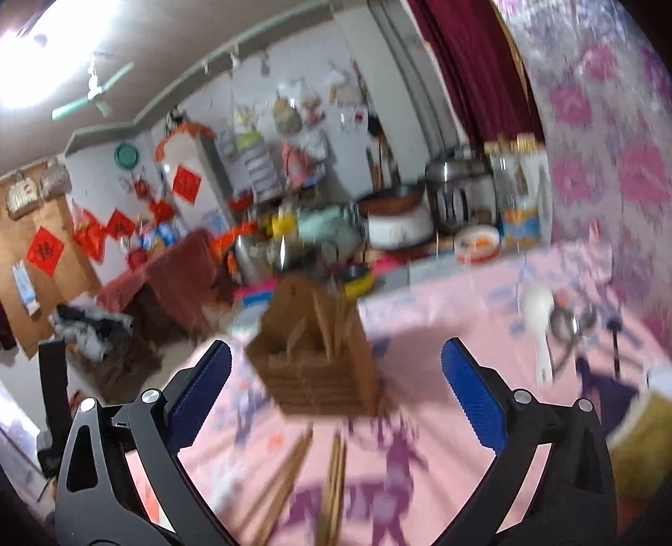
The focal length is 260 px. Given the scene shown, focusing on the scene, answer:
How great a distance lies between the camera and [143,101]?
1587 mm

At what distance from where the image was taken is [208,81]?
6.254 ft

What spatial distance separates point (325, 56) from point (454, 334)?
8.021 ft

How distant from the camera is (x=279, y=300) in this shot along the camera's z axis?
0.334 meters

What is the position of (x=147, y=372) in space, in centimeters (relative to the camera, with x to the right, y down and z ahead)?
(-156.0, 85.8, 159.0)

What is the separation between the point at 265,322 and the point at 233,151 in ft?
8.096

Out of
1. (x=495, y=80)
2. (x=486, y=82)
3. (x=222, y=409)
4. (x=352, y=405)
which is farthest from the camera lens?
(x=486, y=82)

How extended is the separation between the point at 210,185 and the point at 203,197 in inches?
5.82

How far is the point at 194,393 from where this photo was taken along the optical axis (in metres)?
0.072

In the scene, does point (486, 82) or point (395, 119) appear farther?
point (395, 119)

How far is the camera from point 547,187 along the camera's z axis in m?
0.484

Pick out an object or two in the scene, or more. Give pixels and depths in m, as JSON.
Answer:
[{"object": "white spoon", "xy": [540, 319], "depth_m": 0.301}]

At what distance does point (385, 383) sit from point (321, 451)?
13.4 centimetres

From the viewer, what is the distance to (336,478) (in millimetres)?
219

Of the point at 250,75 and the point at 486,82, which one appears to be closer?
the point at 486,82

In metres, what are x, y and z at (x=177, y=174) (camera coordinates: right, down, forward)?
(-1.572, -0.929, 2.103)

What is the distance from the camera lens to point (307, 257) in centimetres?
33.0

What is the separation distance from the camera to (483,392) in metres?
0.069
